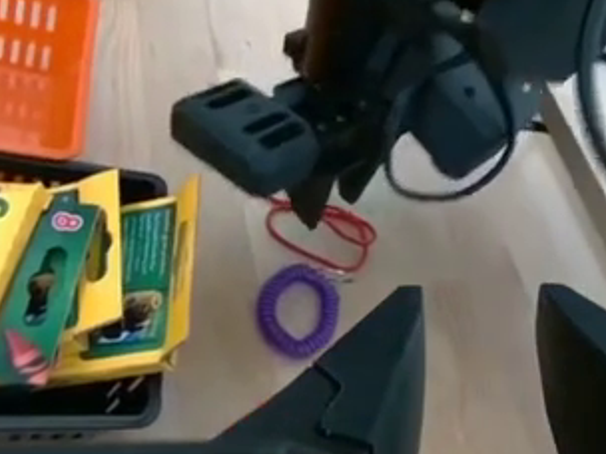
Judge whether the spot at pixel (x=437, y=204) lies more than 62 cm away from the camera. No
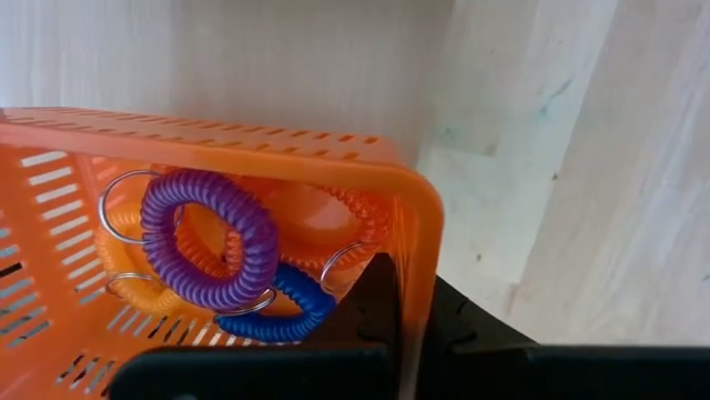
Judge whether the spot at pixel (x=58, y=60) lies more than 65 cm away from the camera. No
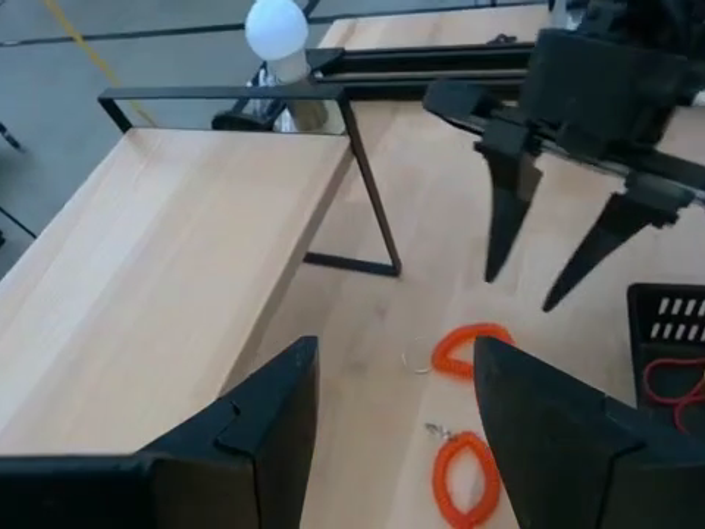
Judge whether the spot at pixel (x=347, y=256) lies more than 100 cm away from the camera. No
